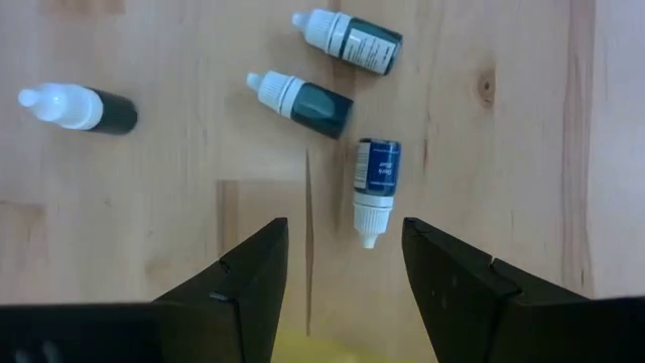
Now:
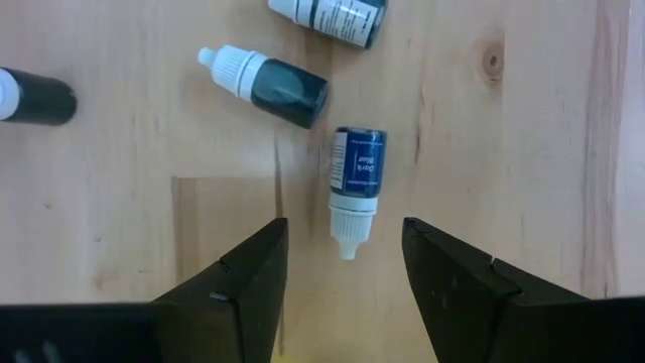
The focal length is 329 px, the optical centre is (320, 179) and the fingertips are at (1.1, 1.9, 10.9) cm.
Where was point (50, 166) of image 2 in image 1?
[113, 169]
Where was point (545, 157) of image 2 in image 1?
[529, 166]
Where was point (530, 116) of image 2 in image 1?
[517, 131]
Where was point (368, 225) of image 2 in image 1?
[385, 219]
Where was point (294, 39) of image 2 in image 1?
[324, 66]
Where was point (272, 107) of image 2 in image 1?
[308, 122]
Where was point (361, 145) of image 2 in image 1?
[381, 153]
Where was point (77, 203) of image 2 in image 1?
[133, 201]
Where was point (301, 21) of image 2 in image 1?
[332, 52]
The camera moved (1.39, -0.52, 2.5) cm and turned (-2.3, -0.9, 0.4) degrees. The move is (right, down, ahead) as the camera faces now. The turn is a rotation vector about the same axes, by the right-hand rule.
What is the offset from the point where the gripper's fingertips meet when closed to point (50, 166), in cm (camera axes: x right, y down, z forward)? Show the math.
In image 1: (113, 169)
Lens distortion: small
With the camera's turn undone = (113, 169) rotated by (2.3, 0.9, -0.4) degrees = (120, 157)
Parallax in x = 120 - 50 = 70 px
Pixels from centre = 120 - 320 = -200 px
Depth = (focal length * move right - pixels from centre * move ahead) / parallax = (329 * 1.39 - (-200) * 2.5) / 70 = (457.31 - (-500)) / 70 = 957.31 / 70 = 13.7 cm
Right of the camera ~ -11.4 cm
Down from the camera ~ -0.5 cm
Offset = (right, down, depth) - fingertips = (-11.4, -0.5, 13.7) - (1.1, 1.9, 10.9) = (-12.5, -2.4, 2.8) cm
Would the fingertips close on that exact spot? no
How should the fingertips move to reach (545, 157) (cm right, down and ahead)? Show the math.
In image 1: (529, 166)
Lens distortion: small
With the camera's turn undone = (529, 166) rotated by (2.3, 0.9, -0.4) degrees = (537, 151)
Parallax in x = 537 - 545 = -8 px, too small to triangulate
Depth ~ 12.6 cm
Right of the camera = (x - centre x) * depth / focal length = (545 - 320) * 12.6 / 329 = 8.6 cm
Down from the camera = (y - centre y) * depth / focal length = (157 - 179) * 12.6 / 329 = -0.8 cm
Offset = (right, down, depth) - fingertips = (8.6, -0.8, 12.6) - (1.1, 1.9, 10.9) = (7.5, -2.7, 1.7) cm
Would the fingertips close on that exact spot? no
